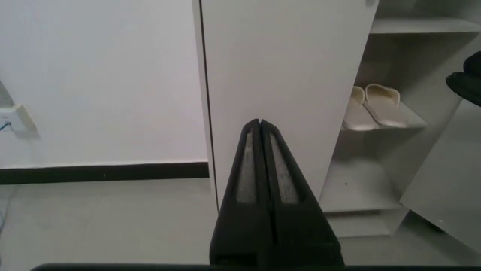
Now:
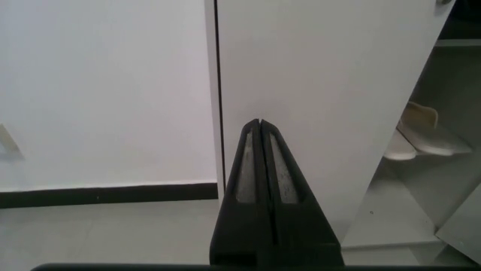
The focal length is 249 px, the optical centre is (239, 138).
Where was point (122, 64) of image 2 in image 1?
[127, 52]
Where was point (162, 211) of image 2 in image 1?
[162, 187]
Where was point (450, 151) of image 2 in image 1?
[405, 124]
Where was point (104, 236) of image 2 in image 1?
[110, 208]
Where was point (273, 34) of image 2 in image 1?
[242, 19]
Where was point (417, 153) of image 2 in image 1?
[377, 125]
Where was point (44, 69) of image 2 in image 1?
[60, 56]
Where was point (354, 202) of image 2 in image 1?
[322, 165]
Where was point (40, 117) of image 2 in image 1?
[55, 99]
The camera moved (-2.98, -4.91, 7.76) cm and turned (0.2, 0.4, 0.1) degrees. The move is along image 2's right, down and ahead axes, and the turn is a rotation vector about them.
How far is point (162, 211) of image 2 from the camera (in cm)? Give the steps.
Same point in image 1: (162, 187)
Lens distortion: small
With the camera's turn undone = (162, 187) rotated by (-0.2, -0.4, -0.1) degrees = (160, 188)
Shift in y = 188 - 211 = -23 px
Pixels from centre = 188 - 138 = 50 px
Depth = (focal length × move down - pixels from centre × move ahead) / shift = (249 × (-4.91) - 50 × 7.76) / (-23) = (-1222.59 - 388) / (-23) = -1610.59 / (-23) = 70.0 cm
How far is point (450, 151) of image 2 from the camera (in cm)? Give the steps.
Same point in image 1: (405, 124)
Lens distortion: small
With the camera's turn undone = (405, 124) rotated by (-0.2, -0.4, -0.1) degrees = (402, 125)
Shift in x = 402 - 450 = -48 px
Pixels from centre = 402 - 239 = 163 px
Depth = (focal length × move right - pixels from centre × move ahead) / shift = (249 × (-2.98) - 163 × 7.76) / (-48) = (-742.02 - 1264.88) / (-48) = -2006.9 / (-48) = 41.8 cm
